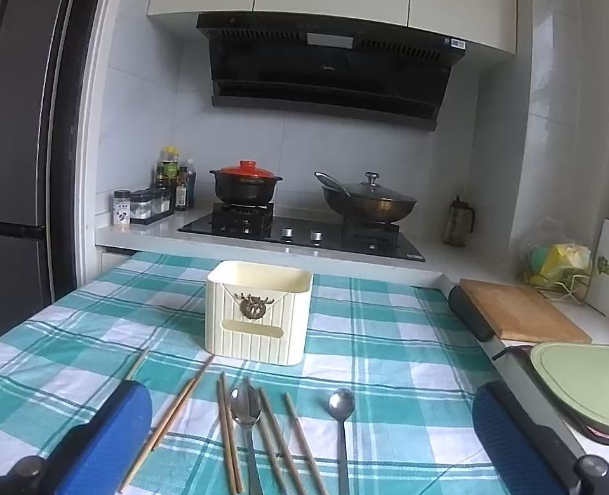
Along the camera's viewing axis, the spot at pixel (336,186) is 43 inches out.
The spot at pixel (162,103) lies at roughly 56 inches from the camera.
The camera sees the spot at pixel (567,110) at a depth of 38 inches.
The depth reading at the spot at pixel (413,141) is 60 inches.
